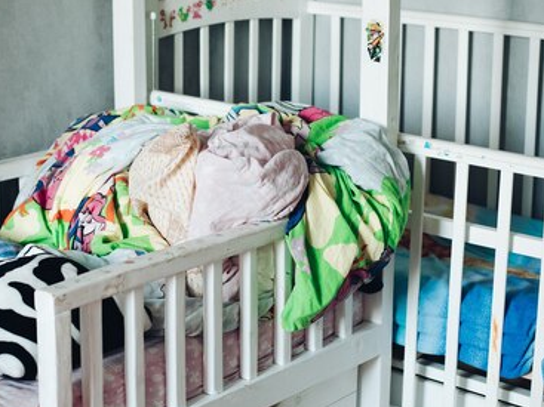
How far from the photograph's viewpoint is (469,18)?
10.3 feet

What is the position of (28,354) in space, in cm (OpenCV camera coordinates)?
(-39, 24, 197)

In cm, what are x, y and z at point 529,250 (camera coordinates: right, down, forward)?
(50, 9, 243)

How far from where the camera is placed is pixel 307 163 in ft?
7.76

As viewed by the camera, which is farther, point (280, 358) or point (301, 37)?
point (301, 37)

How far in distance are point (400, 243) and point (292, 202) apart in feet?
2.20

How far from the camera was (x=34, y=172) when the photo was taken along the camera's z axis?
8.80 feet

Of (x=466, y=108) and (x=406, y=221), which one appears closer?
(x=406, y=221)

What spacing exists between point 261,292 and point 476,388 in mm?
550

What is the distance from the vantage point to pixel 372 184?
2.32 m

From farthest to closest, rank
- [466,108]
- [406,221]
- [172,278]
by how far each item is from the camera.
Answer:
[466,108] → [406,221] → [172,278]

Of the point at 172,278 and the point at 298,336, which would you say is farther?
the point at 298,336

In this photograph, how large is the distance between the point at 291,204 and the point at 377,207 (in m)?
0.18

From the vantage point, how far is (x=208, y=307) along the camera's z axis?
7.12 feet

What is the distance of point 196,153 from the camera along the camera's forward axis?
234 centimetres

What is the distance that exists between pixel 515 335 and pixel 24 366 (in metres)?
1.02

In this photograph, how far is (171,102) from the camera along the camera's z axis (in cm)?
281

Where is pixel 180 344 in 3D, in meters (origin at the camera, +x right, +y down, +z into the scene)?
(-0.15, 0.24, 2.11)

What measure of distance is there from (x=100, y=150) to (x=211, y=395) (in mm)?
593

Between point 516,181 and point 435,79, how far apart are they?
0.34 m

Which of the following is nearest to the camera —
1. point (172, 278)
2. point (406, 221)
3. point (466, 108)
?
point (172, 278)

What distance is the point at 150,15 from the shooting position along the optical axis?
2893 millimetres

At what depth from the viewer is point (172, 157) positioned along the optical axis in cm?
233
